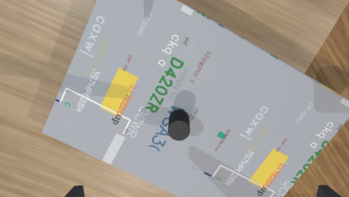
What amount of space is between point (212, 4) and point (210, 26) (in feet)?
0.105

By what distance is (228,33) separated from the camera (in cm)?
19.1

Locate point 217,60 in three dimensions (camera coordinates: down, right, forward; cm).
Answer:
(-3.1, 3.4, 19.7)

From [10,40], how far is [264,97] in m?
0.230

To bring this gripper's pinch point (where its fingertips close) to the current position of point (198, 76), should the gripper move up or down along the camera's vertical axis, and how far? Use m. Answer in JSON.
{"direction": "up", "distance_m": 0.061}

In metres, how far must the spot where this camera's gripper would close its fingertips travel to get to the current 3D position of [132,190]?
0.178

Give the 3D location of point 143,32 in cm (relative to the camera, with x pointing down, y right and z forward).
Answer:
(-5.1, -2.4, 19.2)

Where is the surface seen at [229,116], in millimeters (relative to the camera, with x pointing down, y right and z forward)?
(15, 47, 212)

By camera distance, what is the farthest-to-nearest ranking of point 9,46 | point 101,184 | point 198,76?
point 101,184 → point 9,46 → point 198,76

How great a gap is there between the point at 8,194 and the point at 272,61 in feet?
1.002

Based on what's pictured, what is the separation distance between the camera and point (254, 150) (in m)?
0.221

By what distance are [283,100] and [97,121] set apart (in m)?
0.160

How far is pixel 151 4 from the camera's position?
0.186m

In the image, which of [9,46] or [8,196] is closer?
[9,46]

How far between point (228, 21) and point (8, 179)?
11.03 inches

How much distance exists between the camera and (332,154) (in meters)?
0.252

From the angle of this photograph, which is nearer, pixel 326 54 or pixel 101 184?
pixel 326 54

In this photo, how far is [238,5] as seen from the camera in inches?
8.26

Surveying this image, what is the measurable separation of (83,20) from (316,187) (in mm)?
288

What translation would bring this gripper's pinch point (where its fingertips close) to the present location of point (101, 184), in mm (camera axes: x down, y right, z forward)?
(51, -91, 158)

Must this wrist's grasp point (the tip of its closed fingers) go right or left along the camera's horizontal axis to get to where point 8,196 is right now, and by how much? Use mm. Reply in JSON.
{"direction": "left", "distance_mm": 196}

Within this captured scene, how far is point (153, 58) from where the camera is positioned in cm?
19.8

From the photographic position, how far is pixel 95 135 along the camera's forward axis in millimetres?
220

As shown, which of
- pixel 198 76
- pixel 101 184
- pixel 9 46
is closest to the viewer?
pixel 198 76

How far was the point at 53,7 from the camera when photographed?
0.700 feet

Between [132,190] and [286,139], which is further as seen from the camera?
[132,190]

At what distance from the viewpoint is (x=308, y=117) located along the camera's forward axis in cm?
21.0
